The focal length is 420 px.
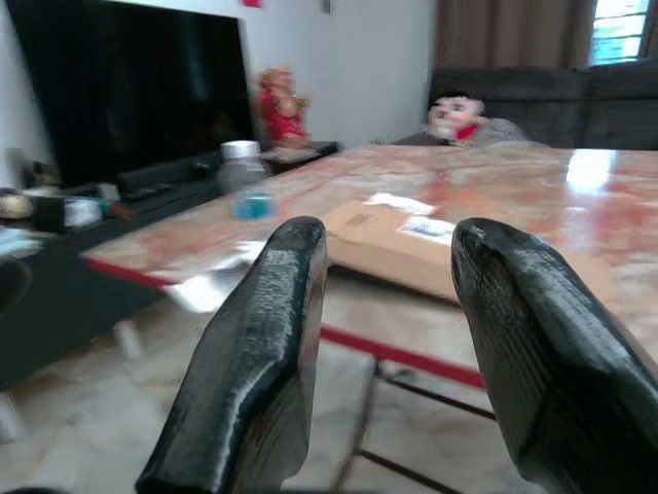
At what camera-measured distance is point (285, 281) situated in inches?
2.54

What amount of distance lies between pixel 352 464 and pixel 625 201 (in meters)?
0.69

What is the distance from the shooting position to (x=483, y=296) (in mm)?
79

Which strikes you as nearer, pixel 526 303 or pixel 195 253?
pixel 526 303

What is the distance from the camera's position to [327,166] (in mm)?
954

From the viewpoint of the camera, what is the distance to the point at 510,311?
2.66 inches

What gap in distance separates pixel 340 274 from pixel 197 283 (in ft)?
0.48

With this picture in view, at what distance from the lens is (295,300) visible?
0.06m

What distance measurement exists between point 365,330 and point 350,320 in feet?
0.07

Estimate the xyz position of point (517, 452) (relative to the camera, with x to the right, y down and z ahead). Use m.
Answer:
(0.033, 0.036, 0.070)

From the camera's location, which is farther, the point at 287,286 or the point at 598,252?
the point at 598,252

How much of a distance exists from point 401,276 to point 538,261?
311mm

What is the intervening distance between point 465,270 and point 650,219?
567 mm

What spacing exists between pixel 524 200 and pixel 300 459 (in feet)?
2.06

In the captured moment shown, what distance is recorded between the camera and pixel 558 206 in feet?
1.90

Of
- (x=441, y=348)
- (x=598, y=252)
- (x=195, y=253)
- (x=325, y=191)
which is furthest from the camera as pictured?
(x=325, y=191)

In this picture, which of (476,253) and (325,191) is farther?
(325,191)

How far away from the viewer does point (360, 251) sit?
1.305 feet

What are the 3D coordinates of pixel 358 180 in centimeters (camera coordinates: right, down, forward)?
(6.4, -11.6, 81.3)

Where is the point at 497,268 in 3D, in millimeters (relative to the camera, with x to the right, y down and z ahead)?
(30, 5, 72)

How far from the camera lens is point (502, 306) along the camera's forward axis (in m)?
0.07

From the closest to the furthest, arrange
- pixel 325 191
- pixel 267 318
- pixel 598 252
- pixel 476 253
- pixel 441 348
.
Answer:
pixel 267 318, pixel 476 253, pixel 441 348, pixel 598 252, pixel 325 191

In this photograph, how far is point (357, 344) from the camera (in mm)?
330
